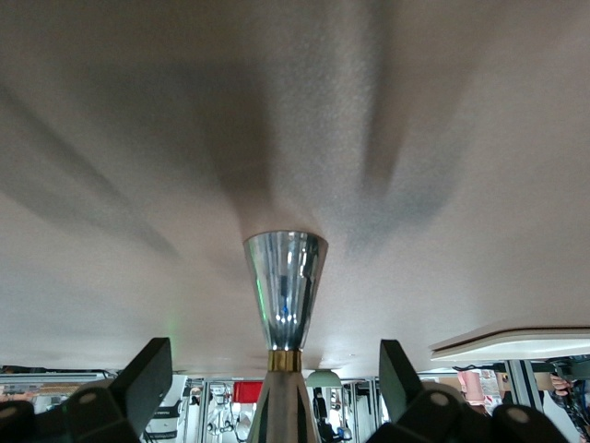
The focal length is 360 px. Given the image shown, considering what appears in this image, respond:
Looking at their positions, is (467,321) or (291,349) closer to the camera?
(291,349)

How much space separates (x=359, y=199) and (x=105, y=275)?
0.160 m

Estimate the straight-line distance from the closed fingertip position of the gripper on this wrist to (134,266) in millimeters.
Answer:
93

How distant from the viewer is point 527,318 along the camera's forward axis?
355 mm

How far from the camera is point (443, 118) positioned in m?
0.091

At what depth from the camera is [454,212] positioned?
0.461ft

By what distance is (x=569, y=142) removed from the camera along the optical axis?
101 mm

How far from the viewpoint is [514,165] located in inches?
4.36

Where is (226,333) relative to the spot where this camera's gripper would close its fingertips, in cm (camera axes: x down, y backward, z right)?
(6.5, -25.7, -7.4)

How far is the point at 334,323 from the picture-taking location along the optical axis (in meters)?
0.364

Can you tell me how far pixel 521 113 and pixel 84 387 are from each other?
0.477 feet

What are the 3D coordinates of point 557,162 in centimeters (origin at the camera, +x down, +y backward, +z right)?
(-1.9, -11.0, 8.1)

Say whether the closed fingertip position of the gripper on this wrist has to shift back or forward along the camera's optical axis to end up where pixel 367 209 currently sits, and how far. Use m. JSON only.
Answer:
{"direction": "back", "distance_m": 0.028}

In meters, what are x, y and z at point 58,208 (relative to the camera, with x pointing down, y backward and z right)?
(-0.006, -0.132, -0.089)

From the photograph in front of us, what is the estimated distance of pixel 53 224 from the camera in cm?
14.6

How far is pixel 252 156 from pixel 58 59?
5.0cm

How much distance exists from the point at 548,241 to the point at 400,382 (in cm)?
10.8

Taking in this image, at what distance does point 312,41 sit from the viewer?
0.232ft

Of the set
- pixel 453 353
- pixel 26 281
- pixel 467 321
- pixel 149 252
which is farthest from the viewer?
pixel 453 353

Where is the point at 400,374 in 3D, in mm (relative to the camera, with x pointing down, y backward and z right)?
(51, -121, 35)

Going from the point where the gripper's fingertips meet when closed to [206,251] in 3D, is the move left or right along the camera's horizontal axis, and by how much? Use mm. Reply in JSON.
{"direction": "left", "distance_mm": 34}

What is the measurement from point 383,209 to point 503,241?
2.87 inches

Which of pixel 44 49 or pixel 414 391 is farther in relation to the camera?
pixel 414 391

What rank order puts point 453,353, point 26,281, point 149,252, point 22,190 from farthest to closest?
1. point 453,353
2. point 26,281
3. point 149,252
4. point 22,190

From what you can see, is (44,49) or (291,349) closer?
(44,49)

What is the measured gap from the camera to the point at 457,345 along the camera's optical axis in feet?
1.806

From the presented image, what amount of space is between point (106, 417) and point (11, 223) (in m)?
0.098
